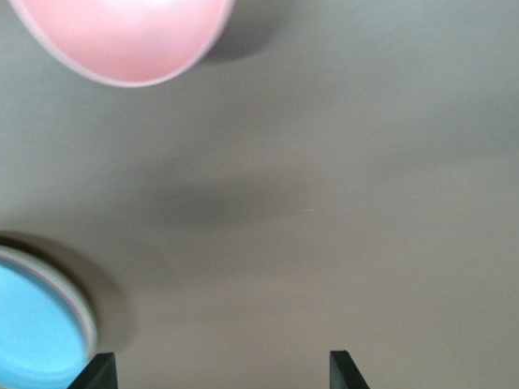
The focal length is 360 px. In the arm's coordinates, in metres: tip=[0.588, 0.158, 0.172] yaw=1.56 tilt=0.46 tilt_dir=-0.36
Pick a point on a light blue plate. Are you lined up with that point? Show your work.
Light blue plate: at (14, 328)
Going straight down, the gripper lands at: (268, 187)
Offset right in the image ~ -0.294 m
Offset up in the image ~ -0.189 m
Image right, in the arm's axes = (cos(yaw), sin(yaw)) = (cos(1.56), sin(1.56)) = (0.011, 1.000)
Image up, in the arm's axes = (-sin(yaw), cos(yaw)) = (-1.000, 0.011)
Move = offset right * image right + offset up * image up = -0.294 * (0.011, 1.000) + (-0.189) * (-1.000, 0.011) = (0.186, -0.296) m
Goal = tip + move = (0.588, 0.158) + (0.186, -0.296) = (0.774, -0.138) m
Length of the move = sqrt(0.186**2 + (-0.296)**2) = 0.350 m
Lined up (within 0.02 m)? 0.350 >= 0.02, so no
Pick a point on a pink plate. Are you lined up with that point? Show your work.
Pink plate: at (126, 42)
Going straight down, the gripper lands at: (268, 187)
Offset right in the image ~ -0.098 m
Offset up in the image ~ 0.115 m
Image right, in the arm's axes = (cos(yaw), sin(yaw)) = (cos(1.56), sin(1.56)) = (0.011, 1.000)
Image up, in the arm's axes = (-sin(yaw), cos(yaw)) = (-1.000, 0.011)
Move = offset right * image right + offset up * image up = -0.098 * (0.011, 1.000) + 0.115 * (-1.000, 0.011) = (-0.116, -0.097) m
Goal = tip + move = (0.588, 0.158) + (-0.116, -0.097) = (0.472, 0.061) m
Length of the move = sqrt((-0.116)**2 + (-0.097)**2) = 0.151 m
Lined up (within 0.02 m)? 0.151 >= 0.02, so no
